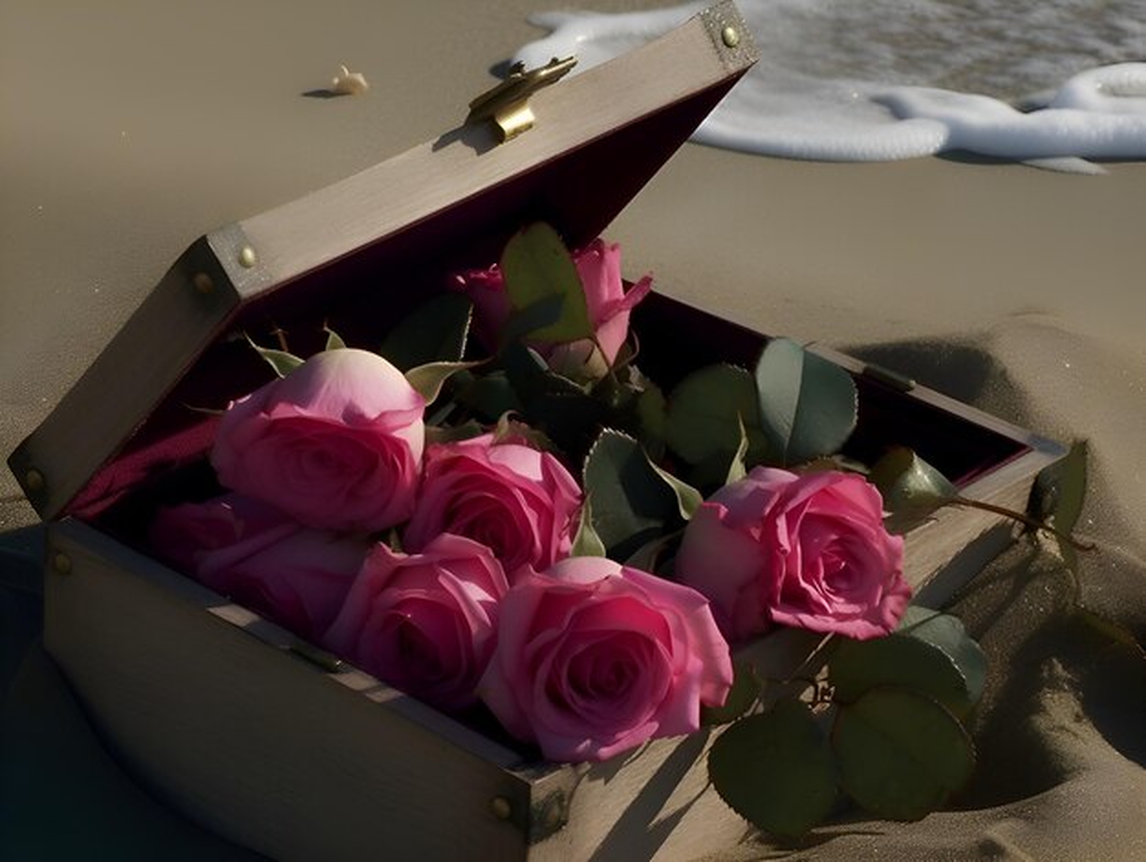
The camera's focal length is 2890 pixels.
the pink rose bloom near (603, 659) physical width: 7.2 cm.
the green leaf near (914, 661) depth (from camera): 95.5 cm.
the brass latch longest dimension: 4.2 cm.
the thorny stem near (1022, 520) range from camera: 100.7 cm.
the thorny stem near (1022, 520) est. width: 0.3 cm.
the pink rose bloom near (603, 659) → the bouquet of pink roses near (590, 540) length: 5.8 cm.
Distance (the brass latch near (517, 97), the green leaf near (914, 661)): 22.9 cm.
